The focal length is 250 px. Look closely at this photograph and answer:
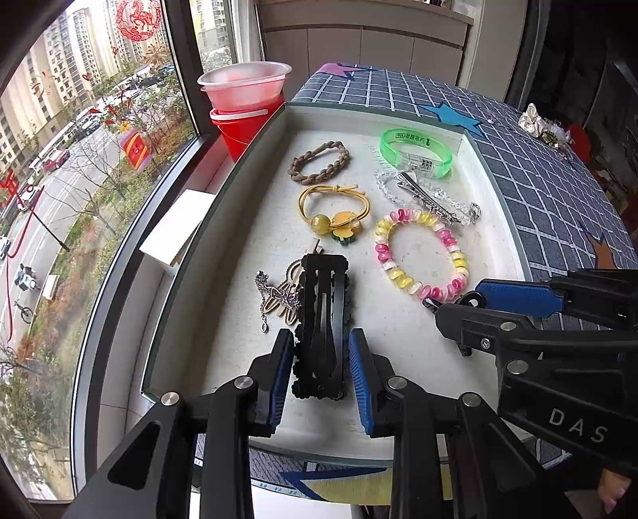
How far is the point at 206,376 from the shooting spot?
0.122 m

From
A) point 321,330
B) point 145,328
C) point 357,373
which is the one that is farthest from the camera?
point 145,328

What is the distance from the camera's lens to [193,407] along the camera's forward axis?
0.219 feet

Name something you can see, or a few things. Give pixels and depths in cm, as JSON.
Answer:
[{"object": "hair clip", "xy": [321, 319], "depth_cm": 12.8}, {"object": "tray", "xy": [223, 207], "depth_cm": 15.2}]

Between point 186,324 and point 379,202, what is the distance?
16.1cm

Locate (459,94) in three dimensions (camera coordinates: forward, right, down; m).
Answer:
(0.389, 0.319, -0.411)

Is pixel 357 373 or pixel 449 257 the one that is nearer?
pixel 357 373

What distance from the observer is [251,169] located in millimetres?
181

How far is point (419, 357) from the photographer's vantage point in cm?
12.6

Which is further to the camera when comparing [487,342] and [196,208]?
[196,208]

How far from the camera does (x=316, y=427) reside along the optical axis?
0.110 metres

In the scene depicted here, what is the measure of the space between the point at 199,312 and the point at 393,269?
0.399ft

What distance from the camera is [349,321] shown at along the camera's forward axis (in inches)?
5.41

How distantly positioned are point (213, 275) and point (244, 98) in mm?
925

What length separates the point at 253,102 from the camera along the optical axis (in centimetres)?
77.2

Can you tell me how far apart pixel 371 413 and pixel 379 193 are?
0.165 meters

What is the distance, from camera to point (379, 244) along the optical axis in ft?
0.505

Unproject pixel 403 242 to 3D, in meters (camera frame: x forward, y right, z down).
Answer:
(0.164, 0.057, -0.021)
